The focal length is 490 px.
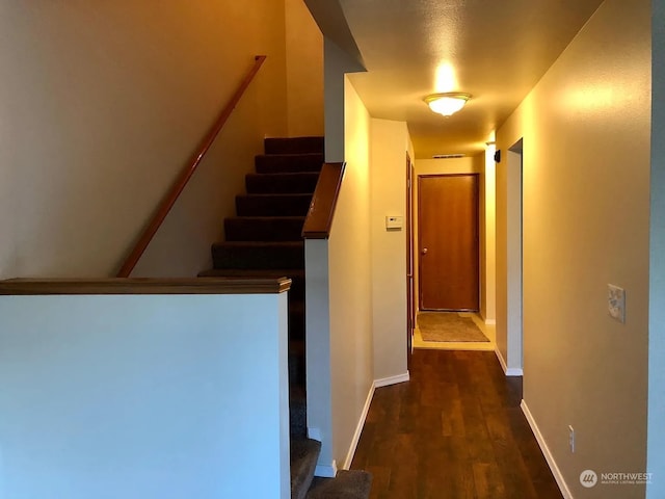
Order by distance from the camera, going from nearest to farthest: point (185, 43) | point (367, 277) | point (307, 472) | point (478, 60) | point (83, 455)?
point (83, 455)
point (307, 472)
point (478, 60)
point (185, 43)
point (367, 277)

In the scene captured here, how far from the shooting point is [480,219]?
6.73 meters

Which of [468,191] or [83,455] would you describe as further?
[468,191]

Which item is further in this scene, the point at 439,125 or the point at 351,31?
the point at 439,125

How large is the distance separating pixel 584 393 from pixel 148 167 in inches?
92.6

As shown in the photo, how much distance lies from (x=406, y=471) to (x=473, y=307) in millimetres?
4564

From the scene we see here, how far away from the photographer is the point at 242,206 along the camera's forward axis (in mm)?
3789

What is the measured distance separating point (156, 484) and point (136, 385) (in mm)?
308

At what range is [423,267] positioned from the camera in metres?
7.10

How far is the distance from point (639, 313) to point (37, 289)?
6.07 ft

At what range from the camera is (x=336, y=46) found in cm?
250

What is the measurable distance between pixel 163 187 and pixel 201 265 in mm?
634

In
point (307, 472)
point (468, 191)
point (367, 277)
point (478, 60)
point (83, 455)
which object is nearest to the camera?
point (83, 455)

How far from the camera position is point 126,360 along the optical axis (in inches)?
59.2

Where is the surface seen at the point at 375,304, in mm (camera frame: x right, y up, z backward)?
(347, -439, -3982)

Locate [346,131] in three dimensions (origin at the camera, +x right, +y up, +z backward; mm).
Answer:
(76, 636, -2670)

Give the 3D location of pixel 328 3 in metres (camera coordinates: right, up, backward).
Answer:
(-0.01, 0.96, -1.93)

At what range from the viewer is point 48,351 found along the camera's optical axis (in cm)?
153

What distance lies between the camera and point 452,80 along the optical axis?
2.85 meters

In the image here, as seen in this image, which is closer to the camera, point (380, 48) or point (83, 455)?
point (83, 455)

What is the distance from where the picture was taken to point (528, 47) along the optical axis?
2316mm

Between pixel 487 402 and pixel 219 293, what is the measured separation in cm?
285

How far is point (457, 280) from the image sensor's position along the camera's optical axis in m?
6.99
